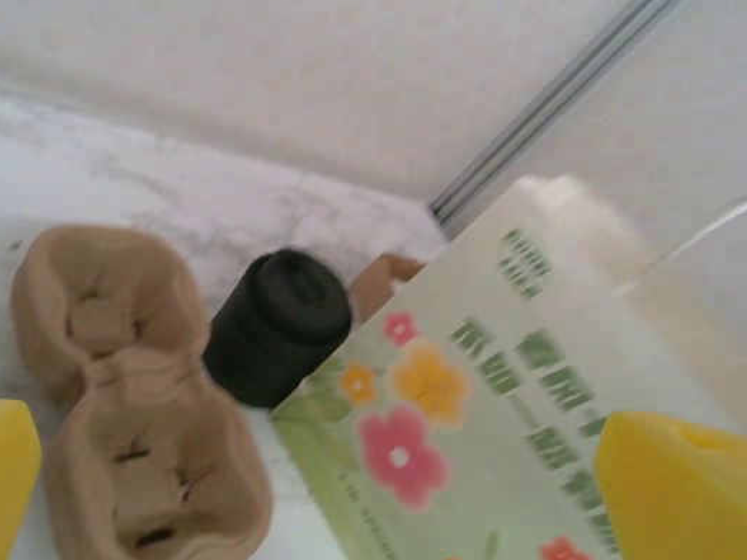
1. Would the hand remain short of the flowered green paper bag seen at <439, 440> following a 0.1 m forward move along its axis? Answer yes or no.
yes
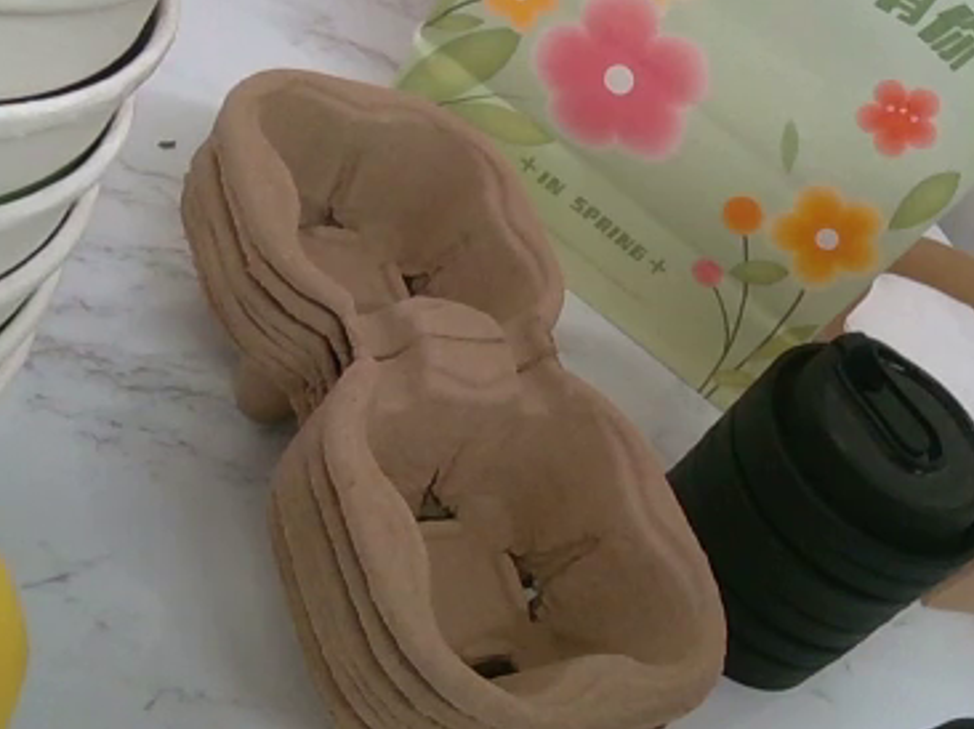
2. Would the hand remain short of the black lid seen at <895, 453> following a 0.4 m forward move along its axis? Answer yes or no.
no
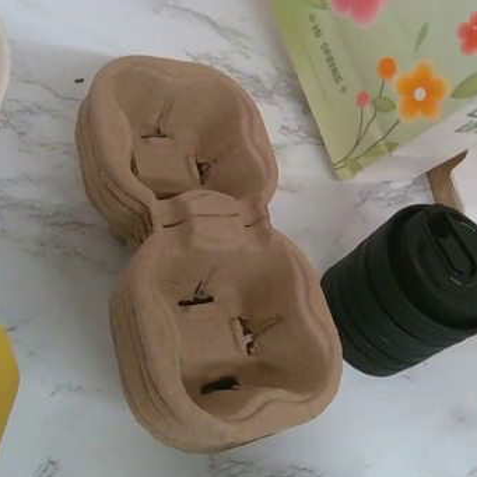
3. Would the hand remain short of the brown pulp cup carrier seen at <225, 340> following a 0.09 m forward move along its axis? Answer yes or no.
yes
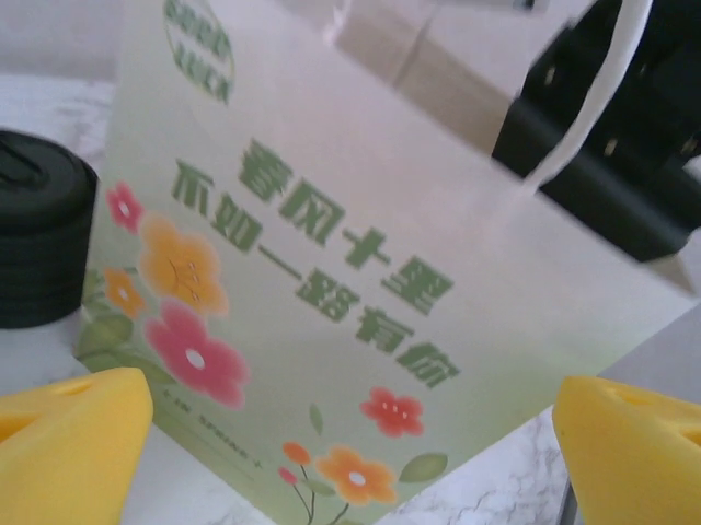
4. Would the hand remain short of the flowered bag seen at <344, 303> following a 0.032 m forward move along its axis? Answer yes or no.
yes
